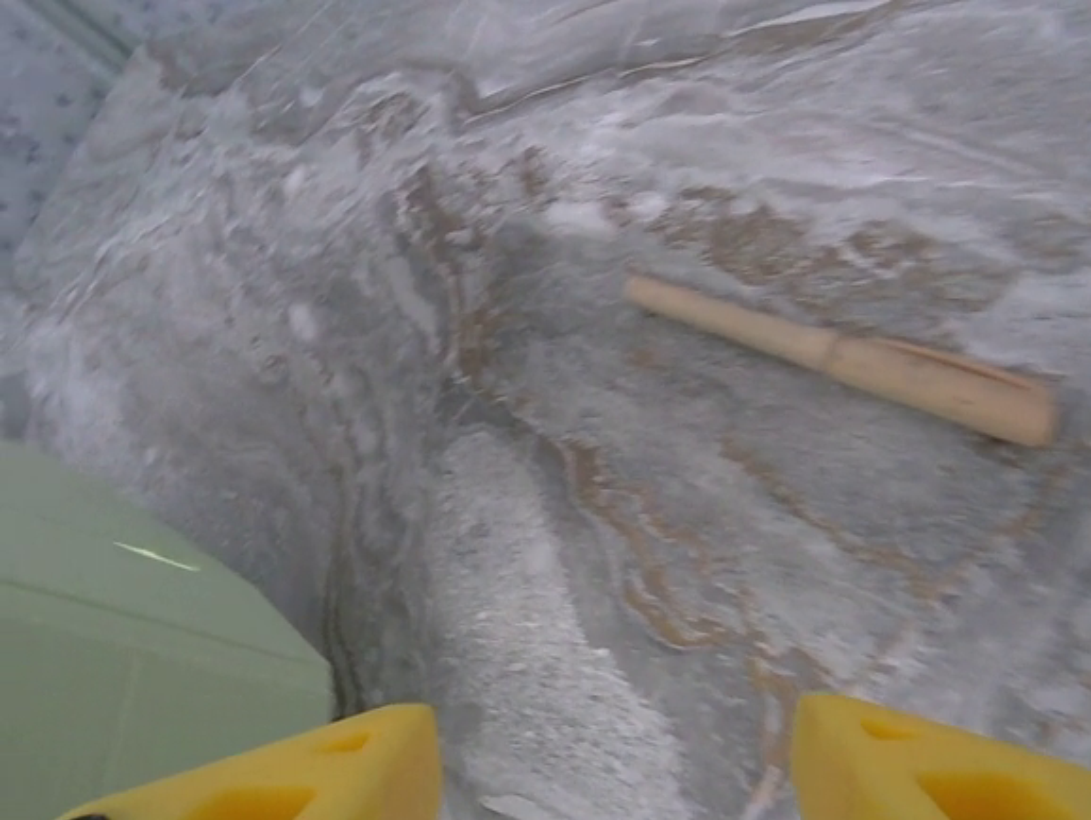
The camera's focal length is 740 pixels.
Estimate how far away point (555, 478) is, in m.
0.25
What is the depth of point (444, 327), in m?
0.31
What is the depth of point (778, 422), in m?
0.22
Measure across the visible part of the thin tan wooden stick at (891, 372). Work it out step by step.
Physical size ≈ 13.6 cm
Edges: (625, 297), (1058, 420)
Size in pixels = sqrt((1058 - 625)^2 + (420 - 297)^2) = 450 px
